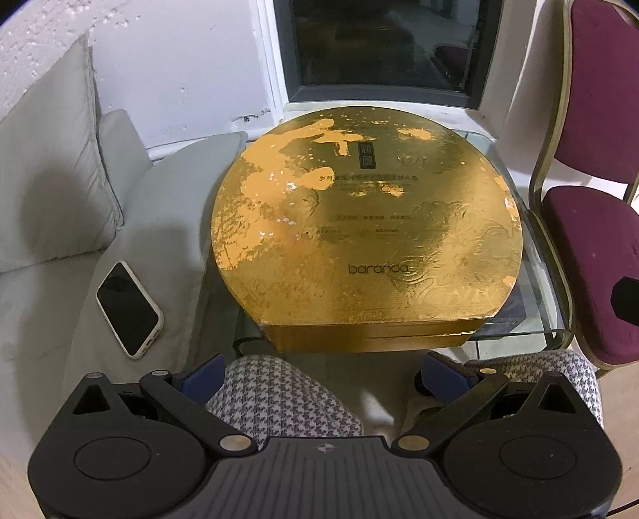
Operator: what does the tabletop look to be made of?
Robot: clear glass
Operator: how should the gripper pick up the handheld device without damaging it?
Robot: gently by its edges, avoiding the screen
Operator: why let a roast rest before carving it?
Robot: Resting lets the juices settle so less runs out when you cut it.
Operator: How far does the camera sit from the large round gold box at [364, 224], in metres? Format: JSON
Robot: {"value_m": 0.310}
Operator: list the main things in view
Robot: gold box, phone, grey sofa, cushion, side table, purple chair, window, gripper
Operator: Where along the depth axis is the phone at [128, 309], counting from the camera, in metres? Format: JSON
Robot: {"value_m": 0.375}
